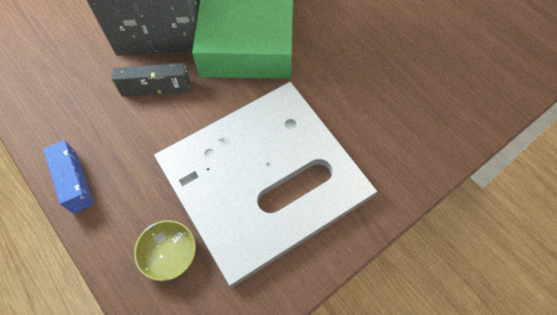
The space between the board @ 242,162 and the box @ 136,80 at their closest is 6.9 cm.
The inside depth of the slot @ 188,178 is 1.0 cm.
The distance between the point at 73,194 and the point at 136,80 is 16.5 cm.
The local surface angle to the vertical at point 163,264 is 90 deg.
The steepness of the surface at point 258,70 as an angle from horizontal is 90 deg.
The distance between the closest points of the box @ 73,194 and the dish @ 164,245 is 8.1 cm.
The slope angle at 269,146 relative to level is 0 deg.
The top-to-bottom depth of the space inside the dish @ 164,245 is 1.6 cm.
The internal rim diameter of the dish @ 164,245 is 6.4 cm.
